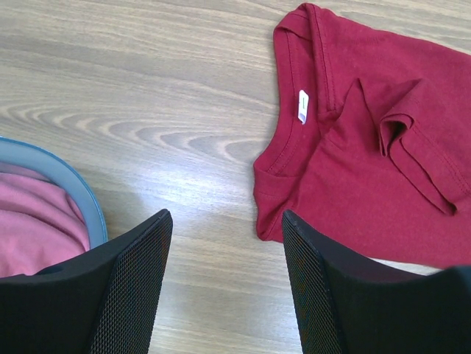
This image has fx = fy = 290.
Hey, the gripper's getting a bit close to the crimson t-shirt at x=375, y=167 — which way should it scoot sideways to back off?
left
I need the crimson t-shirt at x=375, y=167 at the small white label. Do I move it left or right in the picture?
left
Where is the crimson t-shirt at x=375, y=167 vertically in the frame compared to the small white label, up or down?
down
